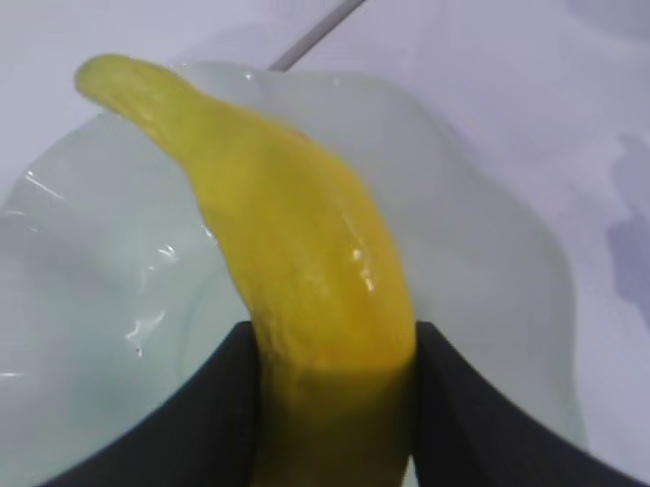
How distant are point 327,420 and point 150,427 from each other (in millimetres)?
36

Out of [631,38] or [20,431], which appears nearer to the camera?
[20,431]

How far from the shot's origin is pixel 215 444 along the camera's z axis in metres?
0.075

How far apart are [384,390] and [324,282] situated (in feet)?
0.081

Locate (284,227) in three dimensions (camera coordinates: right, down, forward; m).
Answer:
(-0.008, 0.000, 0.101)

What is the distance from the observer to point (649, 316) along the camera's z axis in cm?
19.9

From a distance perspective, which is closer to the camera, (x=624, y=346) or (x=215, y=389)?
(x=215, y=389)

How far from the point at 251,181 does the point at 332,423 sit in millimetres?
51

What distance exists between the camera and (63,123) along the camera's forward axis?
0.247m

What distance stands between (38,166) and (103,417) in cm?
10.3

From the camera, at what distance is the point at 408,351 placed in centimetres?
10.3

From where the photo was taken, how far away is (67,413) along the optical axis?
0.198m

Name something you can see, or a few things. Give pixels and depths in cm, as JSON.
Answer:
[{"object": "plate", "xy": [486, 293], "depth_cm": 20.9}, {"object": "banana", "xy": [295, 245], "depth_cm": 10.0}]

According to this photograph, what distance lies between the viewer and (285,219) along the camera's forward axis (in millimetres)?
101

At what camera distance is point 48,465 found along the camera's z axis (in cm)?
19.1

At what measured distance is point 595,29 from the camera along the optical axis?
0.215 metres

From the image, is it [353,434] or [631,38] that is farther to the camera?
[631,38]

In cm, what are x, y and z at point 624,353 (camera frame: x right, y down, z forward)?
(11.8, 5.0, 19.9)
